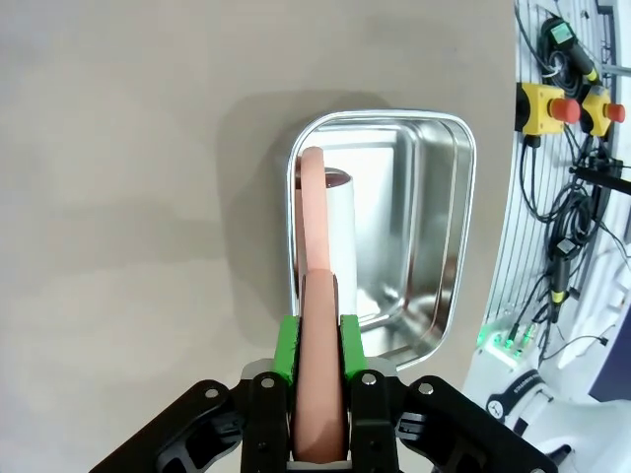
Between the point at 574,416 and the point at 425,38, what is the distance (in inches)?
23.52

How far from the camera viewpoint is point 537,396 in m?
0.504

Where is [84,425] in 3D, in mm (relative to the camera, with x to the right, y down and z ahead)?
(-195, 155, 229)

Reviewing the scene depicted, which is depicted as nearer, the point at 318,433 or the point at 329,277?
the point at 318,433

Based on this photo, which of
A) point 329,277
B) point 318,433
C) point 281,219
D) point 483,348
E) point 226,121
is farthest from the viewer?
point 483,348

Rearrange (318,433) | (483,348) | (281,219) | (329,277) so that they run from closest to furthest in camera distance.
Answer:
(318,433) → (329,277) → (281,219) → (483,348)

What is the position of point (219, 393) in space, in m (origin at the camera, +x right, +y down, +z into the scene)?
(-0.028, 0.045, 0.097)

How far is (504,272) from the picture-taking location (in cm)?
59.9

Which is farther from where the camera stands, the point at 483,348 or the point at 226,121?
the point at 483,348

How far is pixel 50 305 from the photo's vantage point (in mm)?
191

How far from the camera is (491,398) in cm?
56.7

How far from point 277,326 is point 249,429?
18.5 cm

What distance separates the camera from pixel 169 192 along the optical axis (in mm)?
202

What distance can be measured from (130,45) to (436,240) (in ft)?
0.801

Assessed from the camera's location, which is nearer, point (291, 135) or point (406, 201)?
point (291, 135)

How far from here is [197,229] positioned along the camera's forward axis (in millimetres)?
217

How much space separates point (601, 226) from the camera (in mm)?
647

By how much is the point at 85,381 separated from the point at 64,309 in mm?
65

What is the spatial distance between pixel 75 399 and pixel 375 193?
0.287m

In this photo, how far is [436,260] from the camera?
0.263 meters

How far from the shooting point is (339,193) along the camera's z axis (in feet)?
0.615

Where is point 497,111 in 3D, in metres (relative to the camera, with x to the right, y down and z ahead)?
(0.164, -0.117, 0.279)

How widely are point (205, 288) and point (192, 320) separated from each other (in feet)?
0.090
